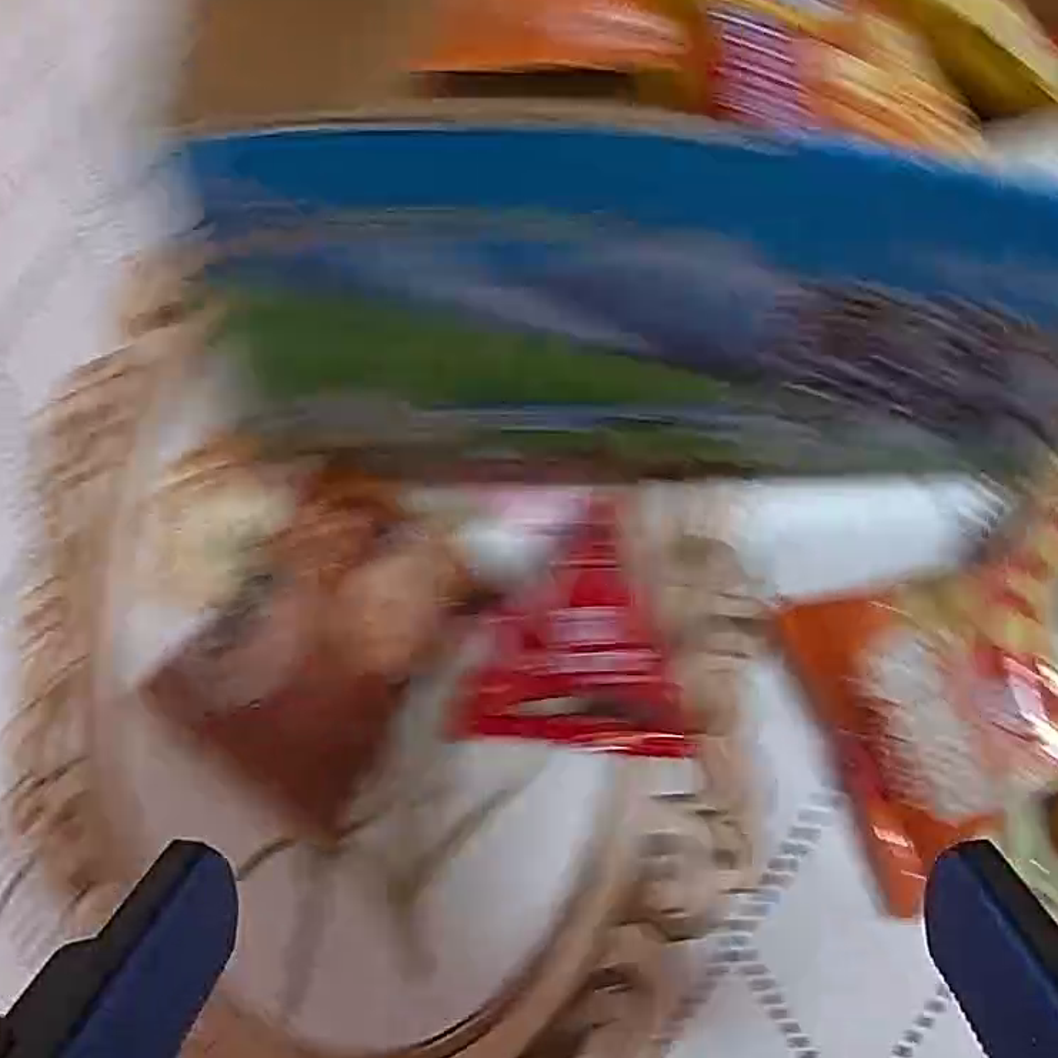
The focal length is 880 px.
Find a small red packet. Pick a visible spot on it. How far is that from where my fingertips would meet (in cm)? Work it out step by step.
Where the fingertips would meet: at (575, 824), depth ≈ 13.1 cm
Small red packet: at (573, 671), depth ≈ 21.5 cm
Forward = object depth - fingertip depth = 21.5 - 13.1 = 8.4 cm
Right of the fingertips ≈ -0.1 cm
Down from the fingertips ≈ -1.6 cm
Straight-line distance = sqrt(forward^2 + right^2 + down^2) = sqrt(8.4^2 + (-0.1)^2 + (-1.6)^2) = 8.6 cm
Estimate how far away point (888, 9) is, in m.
0.238
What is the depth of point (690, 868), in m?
0.204
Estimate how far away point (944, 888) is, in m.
0.101
